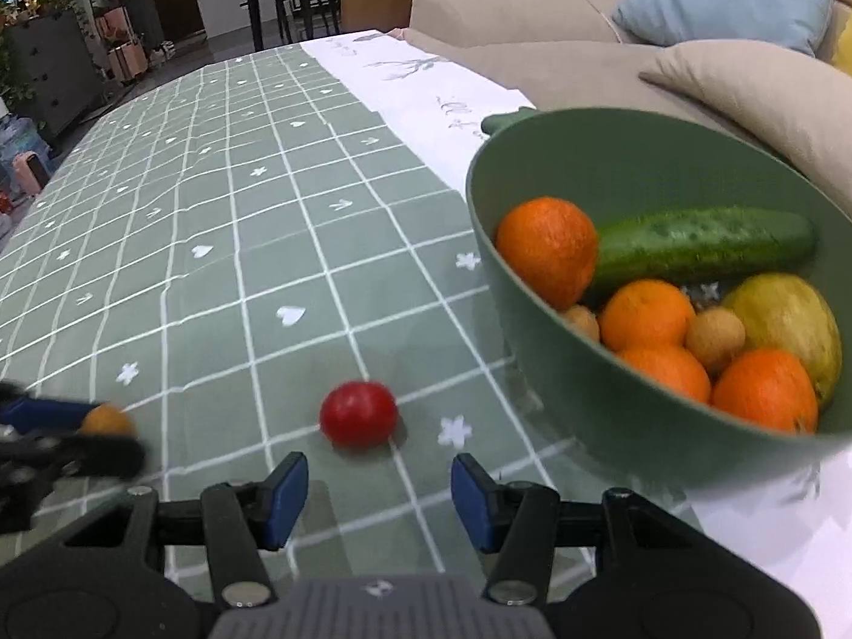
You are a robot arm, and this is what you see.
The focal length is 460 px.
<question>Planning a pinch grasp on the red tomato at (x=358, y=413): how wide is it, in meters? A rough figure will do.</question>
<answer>0.03</answer>
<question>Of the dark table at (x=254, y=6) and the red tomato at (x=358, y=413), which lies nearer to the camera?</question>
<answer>red tomato</answer>
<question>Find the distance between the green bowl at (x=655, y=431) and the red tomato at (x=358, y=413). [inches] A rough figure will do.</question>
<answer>4</answer>
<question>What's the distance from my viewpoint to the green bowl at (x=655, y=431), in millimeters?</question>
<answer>98</answer>
